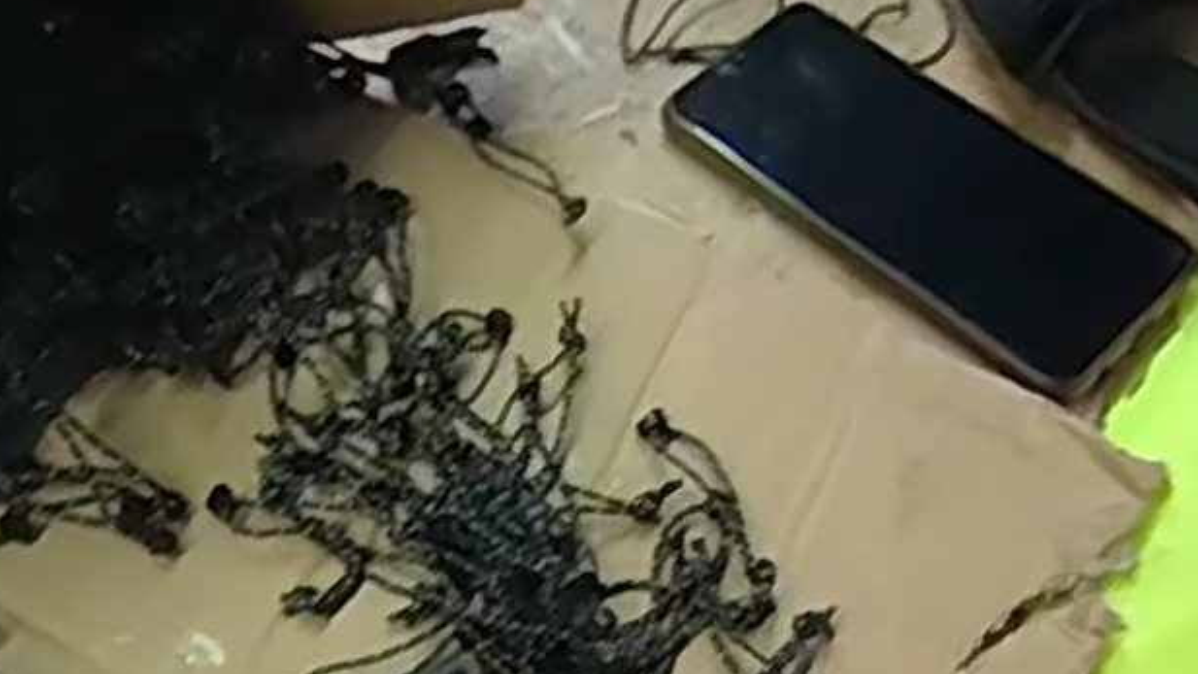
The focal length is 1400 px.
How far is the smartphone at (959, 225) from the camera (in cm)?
44.9
